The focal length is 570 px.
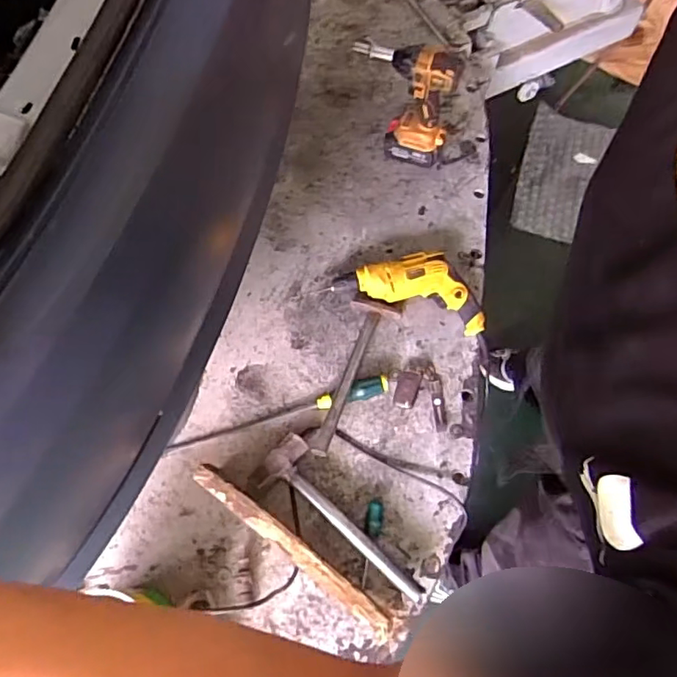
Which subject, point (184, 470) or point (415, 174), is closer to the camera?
point (184, 470)

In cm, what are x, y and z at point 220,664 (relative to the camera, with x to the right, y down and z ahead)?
(-5.4, 15.0, 26.1)

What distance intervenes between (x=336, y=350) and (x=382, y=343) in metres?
0.085

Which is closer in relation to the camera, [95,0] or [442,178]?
[95,0]

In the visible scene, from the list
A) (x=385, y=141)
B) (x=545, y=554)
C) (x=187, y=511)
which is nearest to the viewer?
(x=545, y=554)

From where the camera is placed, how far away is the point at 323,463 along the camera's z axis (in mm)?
956

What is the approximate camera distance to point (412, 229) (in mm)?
1141

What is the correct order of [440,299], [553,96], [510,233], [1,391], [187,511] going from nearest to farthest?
[1,391], [187,511], [440,299], [510,233], [553,96]

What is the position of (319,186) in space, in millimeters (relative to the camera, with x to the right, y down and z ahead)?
(-39, -316, 1181)

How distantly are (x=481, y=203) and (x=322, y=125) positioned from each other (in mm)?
385

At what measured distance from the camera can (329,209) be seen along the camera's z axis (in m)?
1.160

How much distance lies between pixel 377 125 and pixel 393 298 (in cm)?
44.5

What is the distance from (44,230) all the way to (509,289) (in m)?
1.415

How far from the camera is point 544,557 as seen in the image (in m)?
0.714

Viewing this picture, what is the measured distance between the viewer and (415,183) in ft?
3.880

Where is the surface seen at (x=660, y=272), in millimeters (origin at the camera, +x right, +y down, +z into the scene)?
(152, -31, 268)

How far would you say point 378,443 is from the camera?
97.5cm

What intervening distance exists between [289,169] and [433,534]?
77.3 cm

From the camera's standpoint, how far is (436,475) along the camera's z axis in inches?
37.50

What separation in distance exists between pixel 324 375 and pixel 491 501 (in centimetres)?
57.0

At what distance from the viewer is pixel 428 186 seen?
46.41 inches

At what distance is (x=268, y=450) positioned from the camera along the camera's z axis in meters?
0.971

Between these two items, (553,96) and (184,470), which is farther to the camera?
(553,96)
